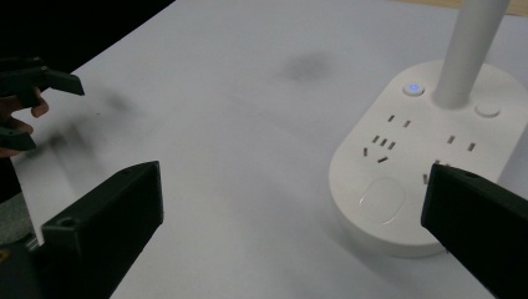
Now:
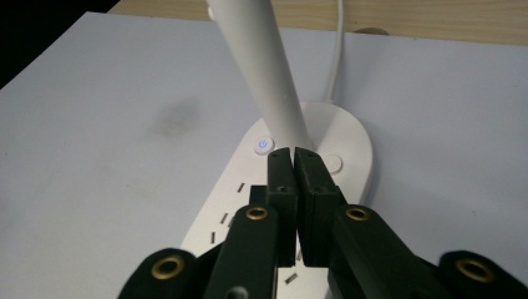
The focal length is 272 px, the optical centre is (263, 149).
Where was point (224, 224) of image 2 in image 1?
[377, 143]
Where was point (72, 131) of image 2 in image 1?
[201, 68]
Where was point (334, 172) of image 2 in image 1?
[490, 115]
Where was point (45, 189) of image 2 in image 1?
[178, 110]
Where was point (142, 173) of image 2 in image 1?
[273, 107]
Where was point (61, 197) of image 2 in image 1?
[194, 117]
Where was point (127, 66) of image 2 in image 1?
[252, 22]
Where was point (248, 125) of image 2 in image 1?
[381, 79]
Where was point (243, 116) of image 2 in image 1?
[375, 72]
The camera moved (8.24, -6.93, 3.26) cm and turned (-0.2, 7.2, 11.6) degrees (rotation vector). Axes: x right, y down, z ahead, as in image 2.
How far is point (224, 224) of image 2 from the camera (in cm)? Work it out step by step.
In image 1: (377, 143)
Lens distortion: small
Without the rotation = (377, 143) rotated by (0.2, -7.2, -11.6) degrees = (335, 124)
Parallax in x = 335 - 224 = 111 px
Pixels from centre = 335 - 263 = 72 px
Depth = (focal length · move right - pixels from centre · move ahead) / parallax = (272 · 8.24 - 72 · 3.26) / 111 = (2241.28 - 234.72) / 111 = 2006.56 / 111 = 18.1 cm
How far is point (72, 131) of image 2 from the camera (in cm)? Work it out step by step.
In image 1: (201, 68)
Lens distortion: small
Without the rotation = (201, 68) rotated by (0.2, -7.2, -11.6) degrees = (148, 82)
Parallax in x = 148 - 72 = 76 px
Pixels from centre = 148 - 263 = -115 px
Depth = (focal length · move right - pixels from centre · move ahead) / parallax = (272 · 8.24 - (-115) · 3.26) / 76 = (2241.28 - (-374.9)) / 76 = 2616.18 / 76 = 34.4 cm
